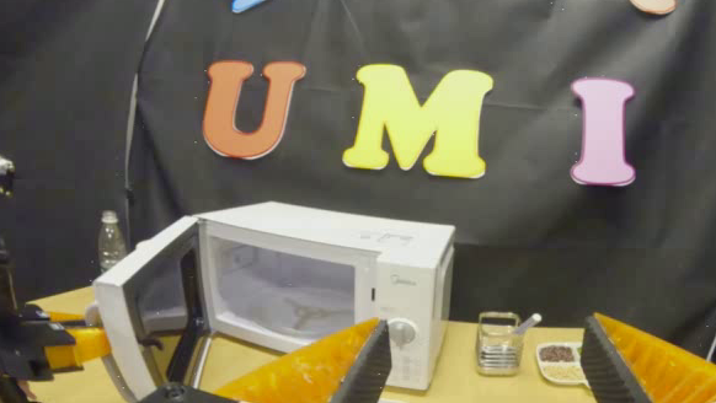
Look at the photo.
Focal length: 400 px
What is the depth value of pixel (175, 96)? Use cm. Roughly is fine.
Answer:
Depth: 102 centimeters.
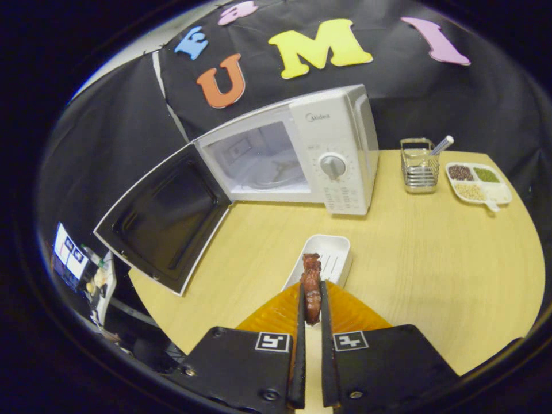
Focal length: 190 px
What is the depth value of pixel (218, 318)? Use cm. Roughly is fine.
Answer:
Depth: 27 centimeters.
